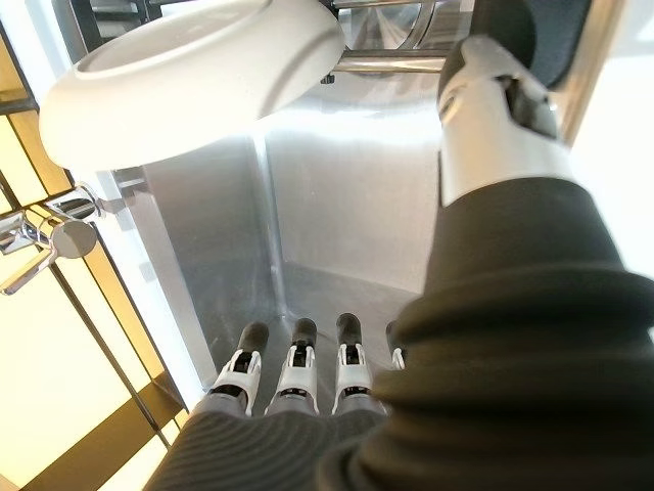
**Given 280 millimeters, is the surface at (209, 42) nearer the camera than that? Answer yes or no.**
yes

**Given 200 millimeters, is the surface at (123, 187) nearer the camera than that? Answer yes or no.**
no

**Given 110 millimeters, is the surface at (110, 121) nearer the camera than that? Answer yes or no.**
no

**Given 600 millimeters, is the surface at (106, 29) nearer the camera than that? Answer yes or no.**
yes

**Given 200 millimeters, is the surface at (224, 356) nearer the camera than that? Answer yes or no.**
no

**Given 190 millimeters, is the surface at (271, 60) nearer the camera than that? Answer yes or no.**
yes

